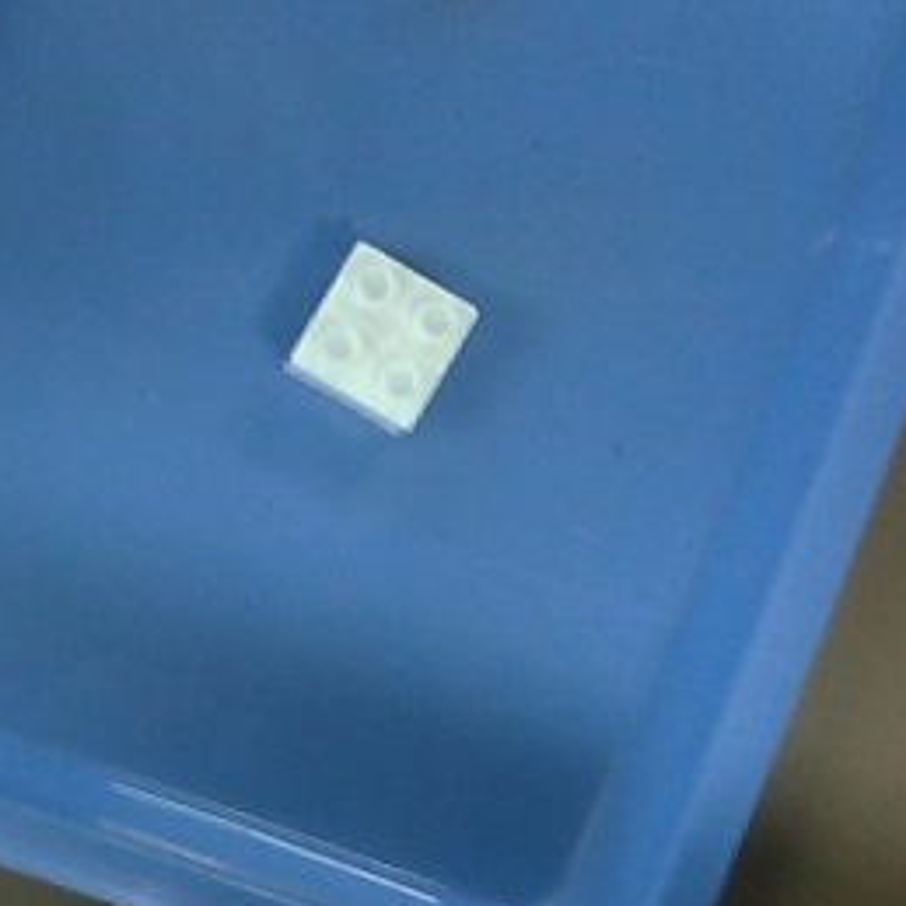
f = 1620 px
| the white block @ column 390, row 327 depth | 38 cm |
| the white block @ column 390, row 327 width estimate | 3 cm |
